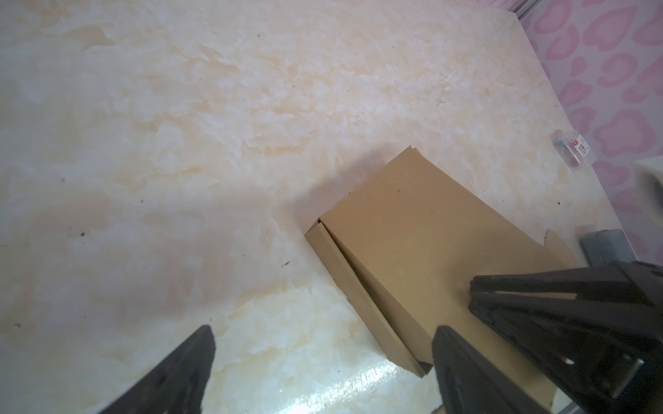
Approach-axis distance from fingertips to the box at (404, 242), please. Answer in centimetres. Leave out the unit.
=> 10.6
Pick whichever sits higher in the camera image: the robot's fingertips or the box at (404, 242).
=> the box at (404, 242)
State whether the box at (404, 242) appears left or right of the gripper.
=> right
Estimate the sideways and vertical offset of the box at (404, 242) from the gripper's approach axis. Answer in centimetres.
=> right 7.3; down 2.9
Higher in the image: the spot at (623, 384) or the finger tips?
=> the finger tips
